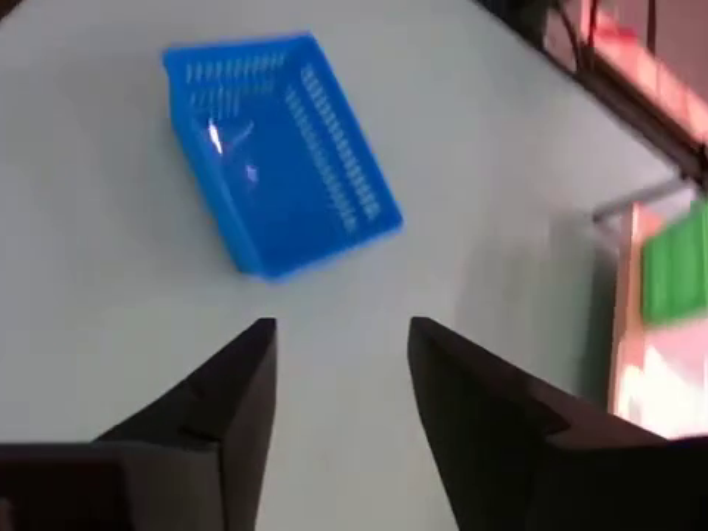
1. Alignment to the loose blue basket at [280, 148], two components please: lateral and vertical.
left: 3.2 cm; up: 1.1 cm
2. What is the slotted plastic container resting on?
A pale, plain surface
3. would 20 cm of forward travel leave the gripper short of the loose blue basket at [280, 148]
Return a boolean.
true
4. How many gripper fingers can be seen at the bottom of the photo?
Two
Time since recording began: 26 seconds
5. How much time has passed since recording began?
26 seconds
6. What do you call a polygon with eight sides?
An octagon
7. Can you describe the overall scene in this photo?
A dark two-fingered gripper points at a plain, pale surface where a blue plastic basket with slotted sides lies. At the right edge there is a bright green object near a pinkish, brightly lit area, with dark bars above it. The picture is somewhat blurry.
